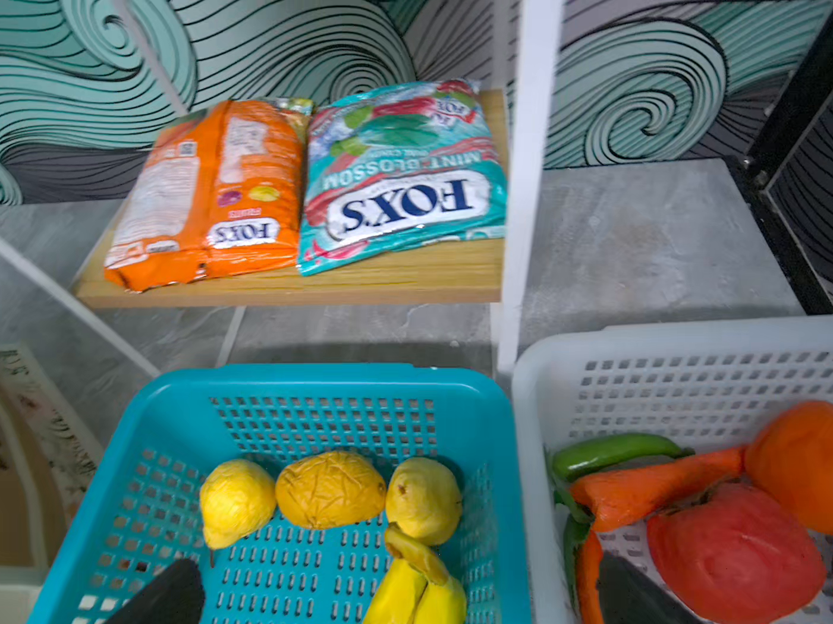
**Question:** Fingertips to the green pepper at pixel (612, 448): how far?
1: 247 millimeters 2: 392 millimeters 3: 156 millimeters
**Answer:** 1

**Question:** can u tell if the carrot at pixel (655, 488) is left or right of gripper
1: right 2: left
**Answer:** 1

**Question:** Hey, is the red fruit at pixel (735, 556) within 400 millimeters of your fingertips right now?
1: Yes 2: No
**Answer:** 1

**Question:** How far in the gripper's pointing direction does the carrot at pixel (655, 488) lie beyond the fingertips?
1: 80 millimeters 2: 227 millimeters 3: 135 millimeters
**Answer:** 3

